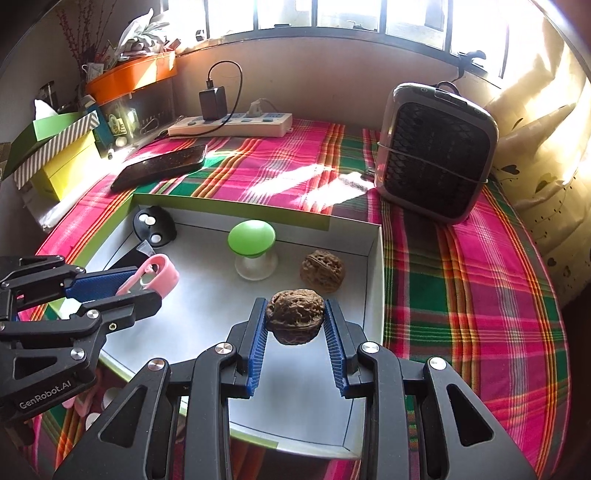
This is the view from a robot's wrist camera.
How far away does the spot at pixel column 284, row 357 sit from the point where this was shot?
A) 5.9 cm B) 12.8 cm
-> B)
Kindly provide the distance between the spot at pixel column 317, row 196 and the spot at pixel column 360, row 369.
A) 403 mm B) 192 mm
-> B)
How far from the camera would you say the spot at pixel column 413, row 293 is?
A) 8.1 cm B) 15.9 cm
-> B)
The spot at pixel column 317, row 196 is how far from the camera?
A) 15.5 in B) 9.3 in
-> B)
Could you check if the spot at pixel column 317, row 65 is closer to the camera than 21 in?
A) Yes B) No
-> A)
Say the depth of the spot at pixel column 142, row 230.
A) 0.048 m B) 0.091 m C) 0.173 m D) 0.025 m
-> C)
